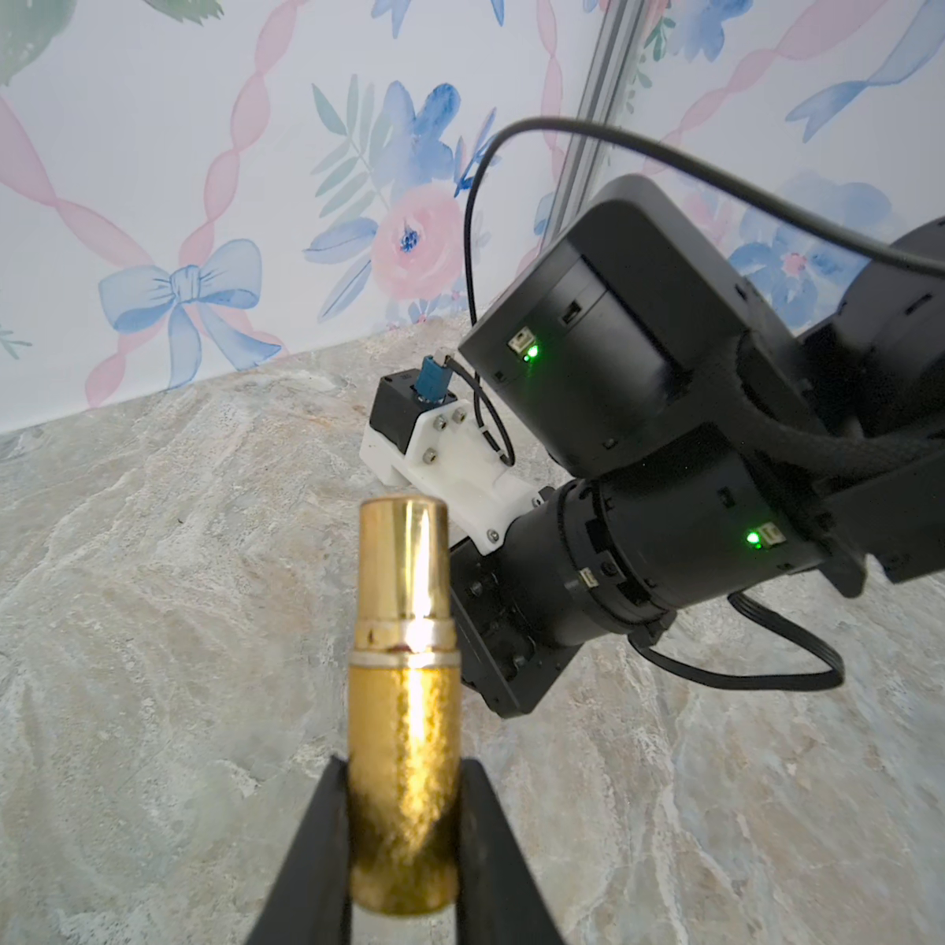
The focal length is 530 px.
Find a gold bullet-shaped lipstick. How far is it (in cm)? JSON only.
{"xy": [402, 674], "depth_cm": 7.8}
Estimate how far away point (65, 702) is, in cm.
28.2
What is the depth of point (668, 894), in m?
0.26
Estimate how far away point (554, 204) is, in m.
0.70
